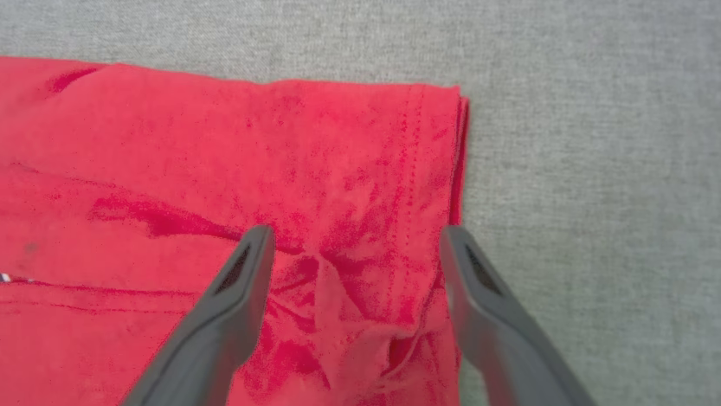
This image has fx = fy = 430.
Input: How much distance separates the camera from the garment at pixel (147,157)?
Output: 0.152 m
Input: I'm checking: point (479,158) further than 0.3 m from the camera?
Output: no
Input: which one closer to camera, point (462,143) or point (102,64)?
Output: point (462,143)
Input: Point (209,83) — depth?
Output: 0.154 m
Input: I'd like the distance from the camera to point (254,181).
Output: 0.144 m
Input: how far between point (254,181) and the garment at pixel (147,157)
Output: 0.043 m
